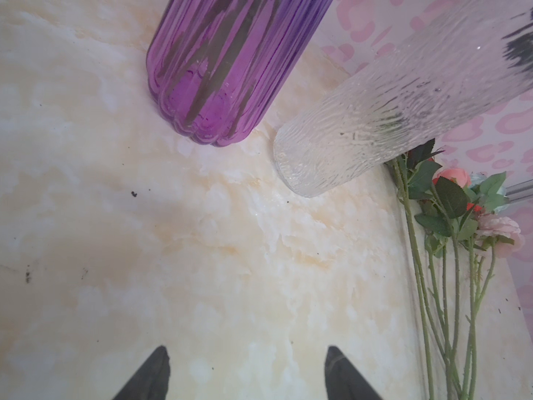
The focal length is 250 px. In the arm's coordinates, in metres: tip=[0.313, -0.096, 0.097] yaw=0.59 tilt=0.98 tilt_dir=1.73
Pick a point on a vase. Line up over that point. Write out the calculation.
Vase: pixel (495, 48)
Spot straight below the gripper: (171, 349)
Error right in the picture: about 0.132 m
Error up in the picture: about 0.162 m
Picture right, in the arm's axes = (cos(yaw), sin(yaw)) = (cos(0.59), sin(0.59)) = (0.831, 0.556)
Picture up, in the arm's axes = (-sin(yaw), cos(yaw)) = (-0.556, 0.831)
Move = error right * picture right + error up * picture up = 0.132 * (0.831, 0.556) + 0.162 * (-0.556, 0.831) = (0.020, 0.208) m
New position = tip + move = (0.313, -0.096) + (0.020, 0.208) = (0.333, 0.112) m
Distance to move = sqrt(0.020^2 + 0.208^2) = 0.209 m
Lined up before the move (within 0.02 m)? 0.209 >= 0.02, so no
